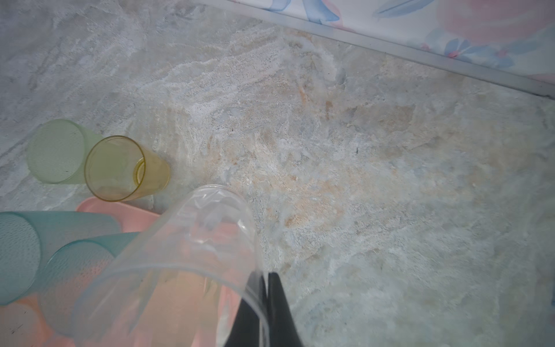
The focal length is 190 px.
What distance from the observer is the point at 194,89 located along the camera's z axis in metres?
0.320

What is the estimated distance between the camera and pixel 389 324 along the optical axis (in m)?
0.277

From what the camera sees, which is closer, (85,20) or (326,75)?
(326,75)

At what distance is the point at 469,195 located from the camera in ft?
0.956

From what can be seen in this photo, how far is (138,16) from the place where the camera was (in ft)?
1.104

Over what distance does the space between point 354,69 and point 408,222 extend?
23.9 centimetres

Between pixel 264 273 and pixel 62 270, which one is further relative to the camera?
pixel 264 273

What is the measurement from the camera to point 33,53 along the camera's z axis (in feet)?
1.099

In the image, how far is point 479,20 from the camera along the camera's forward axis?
27.5 cm

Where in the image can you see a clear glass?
[192,240]

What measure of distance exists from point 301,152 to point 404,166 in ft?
0.524

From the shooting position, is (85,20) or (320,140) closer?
(320,140)

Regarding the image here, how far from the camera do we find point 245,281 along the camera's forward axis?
0.087m

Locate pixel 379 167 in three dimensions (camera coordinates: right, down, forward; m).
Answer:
(0.179, -0.008, 0.299)

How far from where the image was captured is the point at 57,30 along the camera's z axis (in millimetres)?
338

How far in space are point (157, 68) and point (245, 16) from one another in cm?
17.0

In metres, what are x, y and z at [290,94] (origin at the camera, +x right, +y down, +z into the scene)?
(0.044, -0.120, 0.315)

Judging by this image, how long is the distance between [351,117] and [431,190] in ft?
0.516
